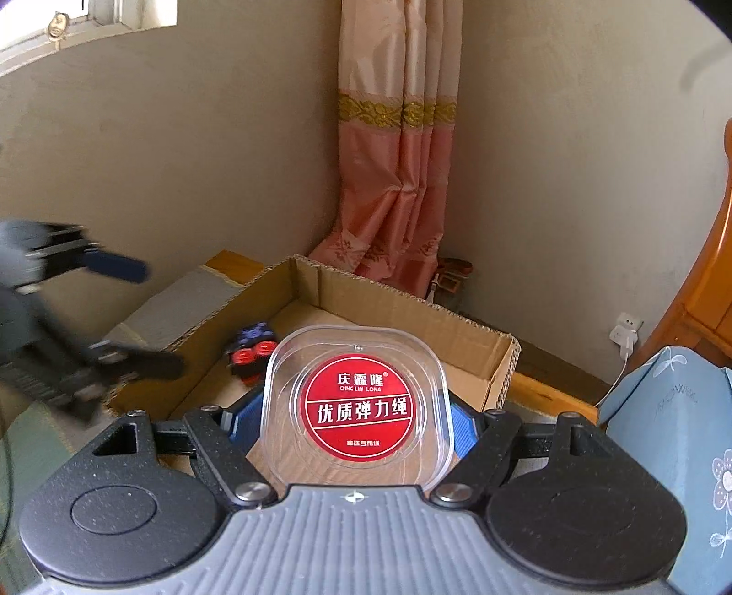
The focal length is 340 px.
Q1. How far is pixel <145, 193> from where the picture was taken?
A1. about 39.1 cm

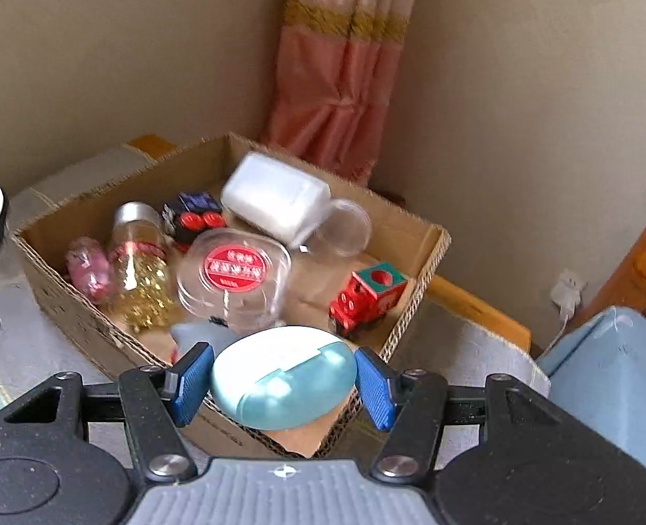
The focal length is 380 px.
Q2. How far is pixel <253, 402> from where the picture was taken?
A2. about 11.2 cm

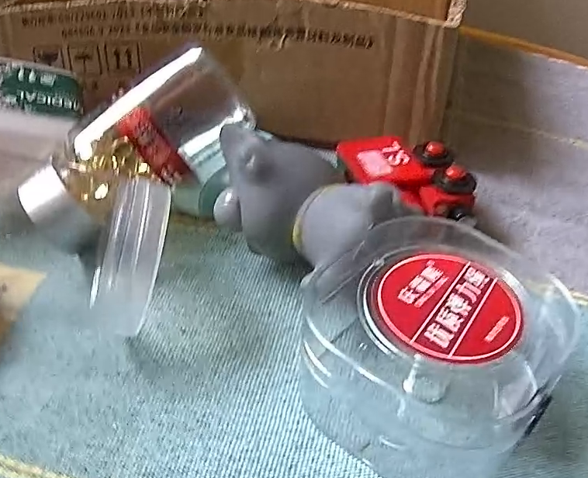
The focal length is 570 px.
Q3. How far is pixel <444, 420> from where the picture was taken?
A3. about 13.8 cm

